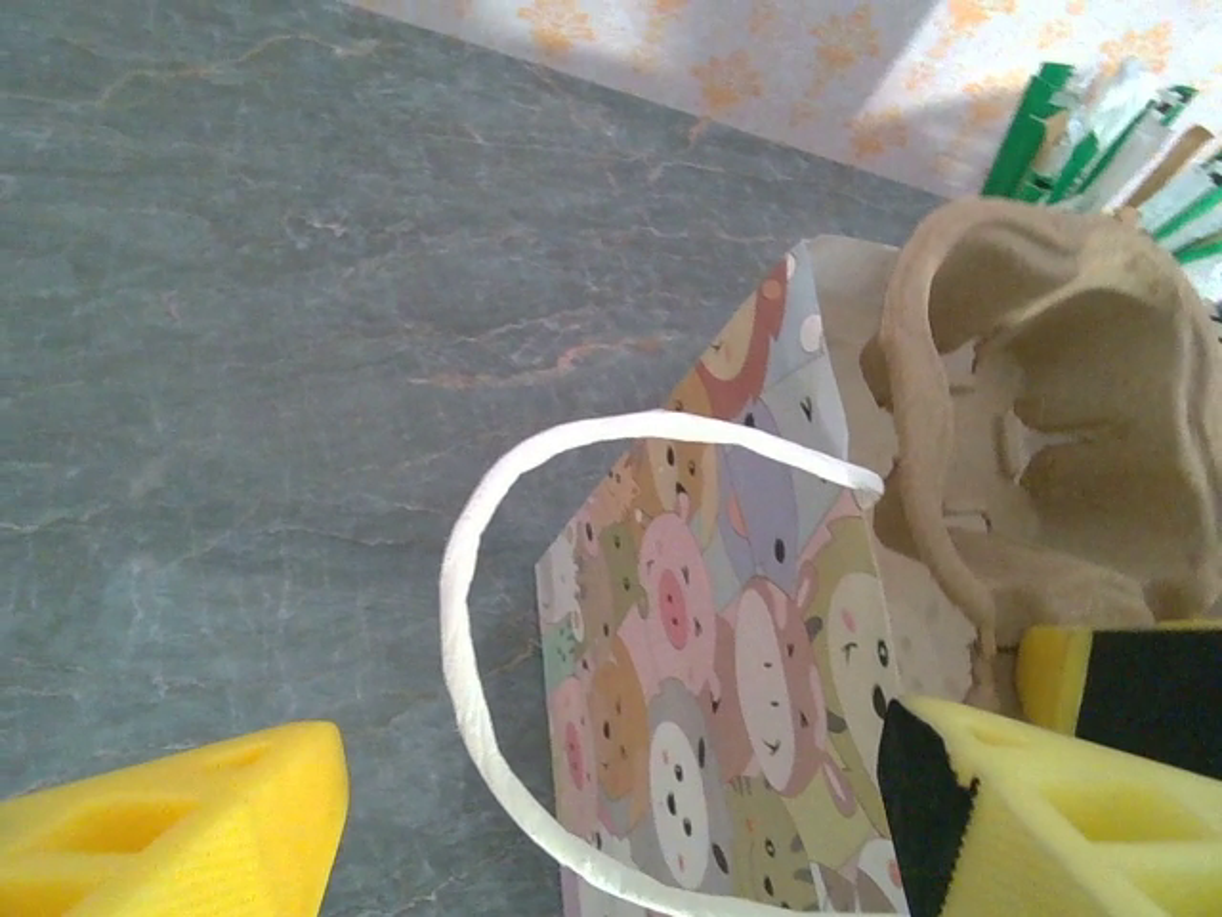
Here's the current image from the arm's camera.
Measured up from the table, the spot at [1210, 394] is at 28.5 cm.
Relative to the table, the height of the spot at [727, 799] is 17.7 cm.
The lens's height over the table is 38.8 cm.
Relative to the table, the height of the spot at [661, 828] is 12.4 cm.
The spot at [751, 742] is 19.8 cm above the table.
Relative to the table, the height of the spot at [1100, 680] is 28.7 cm.
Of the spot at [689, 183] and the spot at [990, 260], the spot at [990, 260] is higher.
